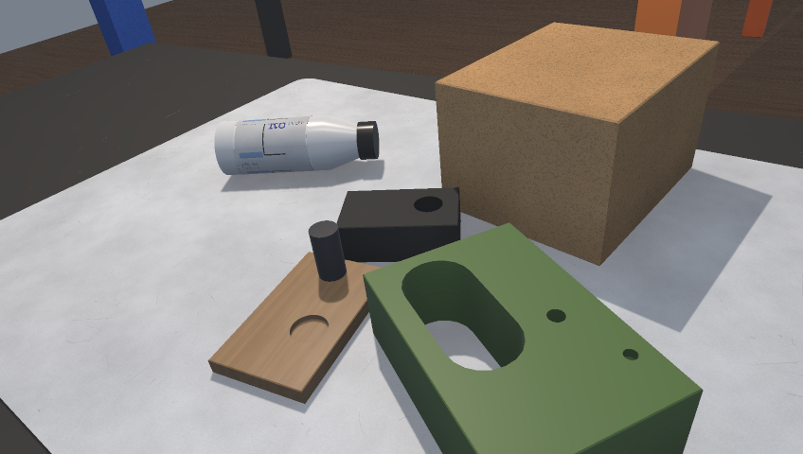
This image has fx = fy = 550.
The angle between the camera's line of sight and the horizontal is 34 deg.
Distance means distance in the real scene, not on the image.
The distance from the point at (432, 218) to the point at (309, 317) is 9.2cm.
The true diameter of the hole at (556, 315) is 0.8cm.
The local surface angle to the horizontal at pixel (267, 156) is 86 deg.
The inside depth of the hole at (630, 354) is 0.4cm.
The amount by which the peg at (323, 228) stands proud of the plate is 3.1cm.
